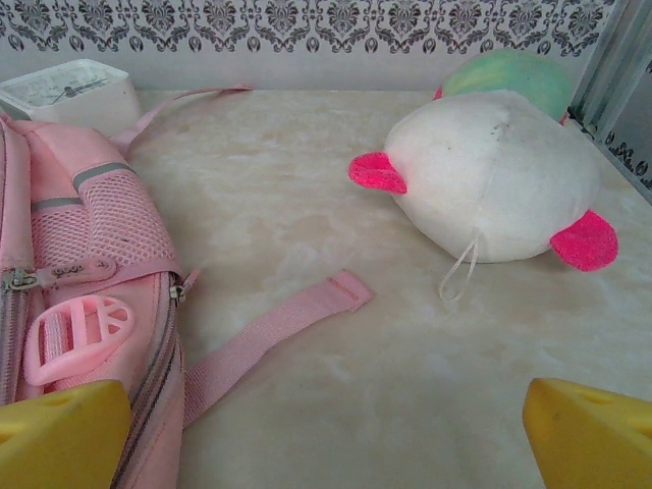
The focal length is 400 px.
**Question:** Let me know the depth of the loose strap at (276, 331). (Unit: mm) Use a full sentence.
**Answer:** Measured from the camera, the loose strap at (276, 331) is 212 millimetres away.

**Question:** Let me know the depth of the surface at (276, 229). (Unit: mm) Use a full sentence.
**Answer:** Measured from the camera, the surface at (276, 229) is 269 millimetres away.

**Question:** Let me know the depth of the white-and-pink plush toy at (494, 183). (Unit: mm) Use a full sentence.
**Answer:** Measured from the camera, the white-and-pink plush toy at (494, 183) is 203 millimetres away.

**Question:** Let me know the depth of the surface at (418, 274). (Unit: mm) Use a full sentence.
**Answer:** Measured from the camera, the surface at (418, 274) is 243 millimetres away.

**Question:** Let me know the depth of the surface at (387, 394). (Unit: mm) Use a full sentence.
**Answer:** Measured from the camera, the surface at (387, 394) is 189 millimetres away.

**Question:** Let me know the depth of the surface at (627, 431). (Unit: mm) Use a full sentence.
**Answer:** Measured from the camera, the surface at (627, 431) is 67 millimetres away.

